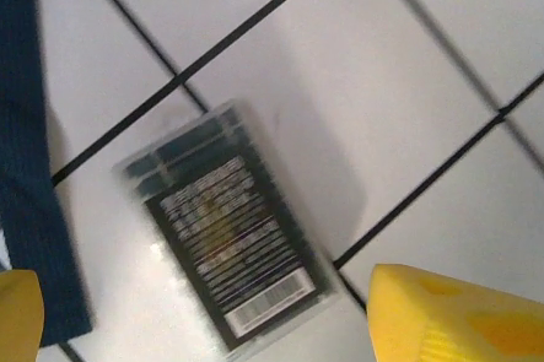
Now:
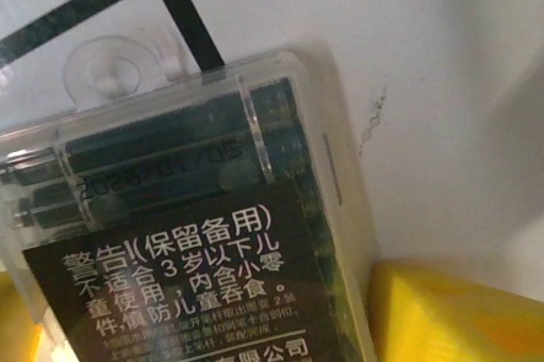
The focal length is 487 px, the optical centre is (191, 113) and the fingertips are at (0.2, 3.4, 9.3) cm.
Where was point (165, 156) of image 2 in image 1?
[195, 150]
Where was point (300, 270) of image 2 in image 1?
[262, 184]
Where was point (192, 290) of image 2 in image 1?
[218, 205]
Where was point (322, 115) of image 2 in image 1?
[252, 121]
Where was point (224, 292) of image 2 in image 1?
[232, 203]
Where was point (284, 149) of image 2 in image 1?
[240, 135]
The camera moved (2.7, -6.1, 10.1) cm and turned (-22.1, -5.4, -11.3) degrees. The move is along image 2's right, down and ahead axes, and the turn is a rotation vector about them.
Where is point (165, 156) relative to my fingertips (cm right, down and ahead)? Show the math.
Same point in image 1: (195, 150)
Lens distortion: small
Corrected for the turn = (195, 150) rotated by (22.1, 5.4, 11.3) degrees = (254, -37)
Parallax in y = -37 − 156 = -193 px
Pixels from centre = -37 − 113 = -150 px
Depth = (focal length × move down − pixels from centre × move ahead) ÷ parallax = (487 × (-6.1) − (-150) × 10.1) ÷ (-193) = (-2970.7 − (-1515)) ÷ (-193) = -1455.7 ÷ (-193) = 7.5 cm
Right of the camera = (x − centre x) × depth ÷ focal length = (165 − 191) × 7.5 ÷ 487 = -0.4 cm
Down from the camera = (y − centre y) × depth ÷ focal length = (156 − 113) × 7.5 ÷ 487 = 0.7 cm
Offset = (right, down, depth) − fingertips = (-0.4, 0.7, 7.5) − (0.2, 3.4, 9.3) = (-0.6, -2.7, -1.8) cm
Between the fingers? no
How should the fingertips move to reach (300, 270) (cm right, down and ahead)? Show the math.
Same point in image 1: (262, 184)
Lens distortion: small
Corrected for the turn = (262, 184) rotated by (22.1, 5.4, 11.3) degrees = (314, 12)
Parallax in y = 12 − 270 = -258 px
Pixels from centre = 12 − 113 = -101 px
Depth = (focal length × move down − pixels from centre × move ahead) ÷ parallax = (487 × (-6.1) − (-101) × 10.1) ÷ (-258) = (-2970.7 − (-1020.1)) ÷ (-258) = -1950.6 ÷ (-258) = 7.6 cm
Right of the camera = (x − centre x) × depth ÷ focal length = (300 − 191) × 7.6 ÷ 487 = 1.7 cm
Down from the camera = (y − centre y) × depth ÷ focal length = (270 − 113) × 7.6 ÷ 487 = 2.5 cm
Offset = (right, down, depth) − fingertips = (1.7, 2.5, 7.6) − (0.2, 3.4, 9.3) = (1.5, -0.9, -1.7) cm
Between the fingers? maybe
